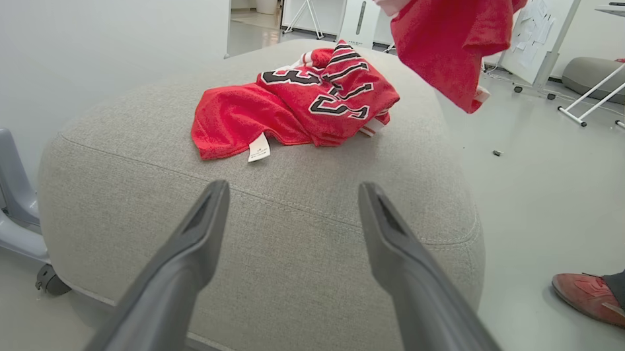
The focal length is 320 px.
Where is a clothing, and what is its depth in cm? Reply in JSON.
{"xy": [311, 101], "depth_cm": 35.1}
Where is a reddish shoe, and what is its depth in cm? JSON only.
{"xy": [581, 289], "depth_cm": 65.0}
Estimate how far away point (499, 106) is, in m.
2.013
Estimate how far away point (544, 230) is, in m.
0.890
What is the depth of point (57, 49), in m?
0.600
